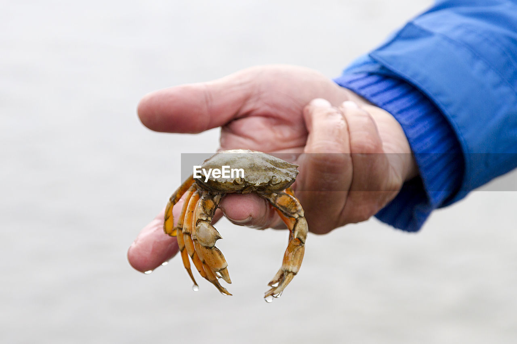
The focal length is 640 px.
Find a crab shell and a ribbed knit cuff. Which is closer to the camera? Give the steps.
Crab shell: pixel (254, 172), depth ≈ 32.7 cm
Ribbed knit cuff: pixel (421, 143), depth ≈ 43.5 cm
Depths: 32.7 < 43.5
Closer: crab shell
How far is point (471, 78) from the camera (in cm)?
43.9
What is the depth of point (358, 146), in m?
0.386
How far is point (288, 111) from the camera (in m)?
0.428
